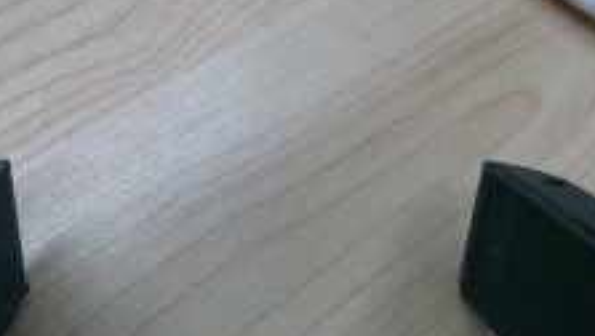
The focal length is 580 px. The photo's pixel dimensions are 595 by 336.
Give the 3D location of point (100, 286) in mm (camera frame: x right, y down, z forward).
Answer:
(-35, 21, 97)

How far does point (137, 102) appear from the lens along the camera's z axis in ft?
0.379

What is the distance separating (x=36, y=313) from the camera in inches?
3.67

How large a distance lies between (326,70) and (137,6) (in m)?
0.044

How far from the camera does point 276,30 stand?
0.129m

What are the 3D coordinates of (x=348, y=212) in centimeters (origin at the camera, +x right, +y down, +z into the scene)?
(0.9, 0.8, 11.1)

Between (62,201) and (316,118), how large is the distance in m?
0.053

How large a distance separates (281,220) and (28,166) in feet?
0.163

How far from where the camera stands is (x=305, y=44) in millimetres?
129

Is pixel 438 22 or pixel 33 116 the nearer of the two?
pixel 33 116

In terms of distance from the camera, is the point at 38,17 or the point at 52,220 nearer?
the point at 52,220

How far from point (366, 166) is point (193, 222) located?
0.117 feet

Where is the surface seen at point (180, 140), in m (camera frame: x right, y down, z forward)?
(-0.023, -0.006, 0.113)

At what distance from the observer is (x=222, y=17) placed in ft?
0.422

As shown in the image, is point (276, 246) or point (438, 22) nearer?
point (276, 246)

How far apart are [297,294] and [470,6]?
79mm

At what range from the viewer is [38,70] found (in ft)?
0.379

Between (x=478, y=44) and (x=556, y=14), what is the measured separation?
21 mm

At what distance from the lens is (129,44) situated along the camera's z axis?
122mm

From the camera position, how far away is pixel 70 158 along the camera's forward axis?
0.353 feet

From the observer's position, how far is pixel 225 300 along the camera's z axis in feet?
0.328
